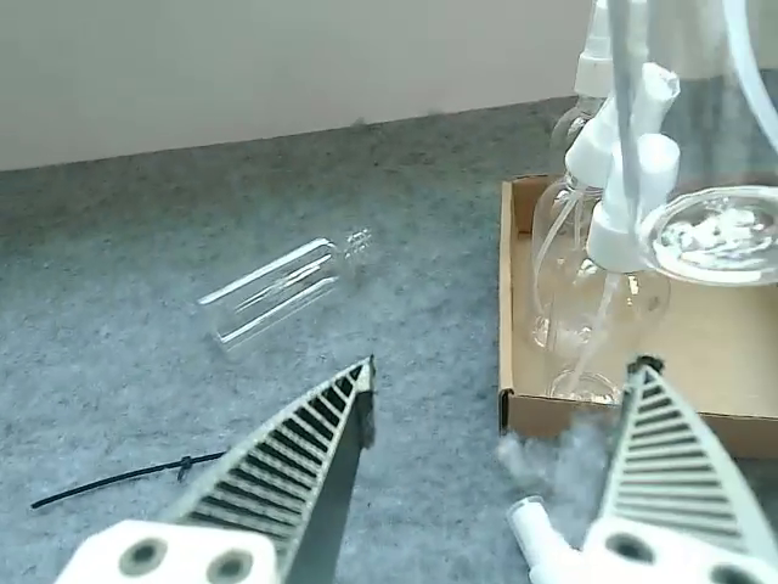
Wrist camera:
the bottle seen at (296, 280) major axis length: 4.5 inches
